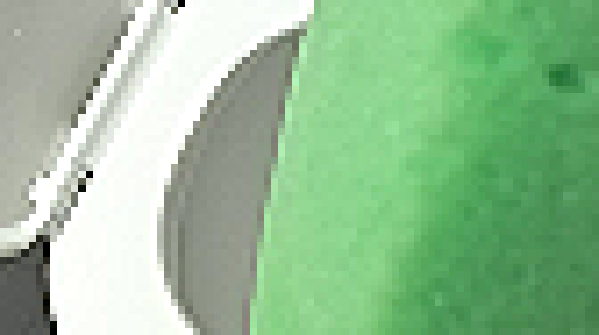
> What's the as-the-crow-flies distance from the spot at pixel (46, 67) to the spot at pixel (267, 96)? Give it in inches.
approximately 6.1 inches
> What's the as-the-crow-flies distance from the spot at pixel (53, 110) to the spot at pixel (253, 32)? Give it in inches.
approximately 6.1 inches
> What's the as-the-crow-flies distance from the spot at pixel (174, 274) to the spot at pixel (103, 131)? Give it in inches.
approximately 4.6 inches
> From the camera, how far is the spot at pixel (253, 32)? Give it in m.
approximately 0.418 metres
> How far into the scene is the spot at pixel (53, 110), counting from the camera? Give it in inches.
approximately 17.7 inches
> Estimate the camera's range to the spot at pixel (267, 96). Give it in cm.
approximately 44.5 centimetres
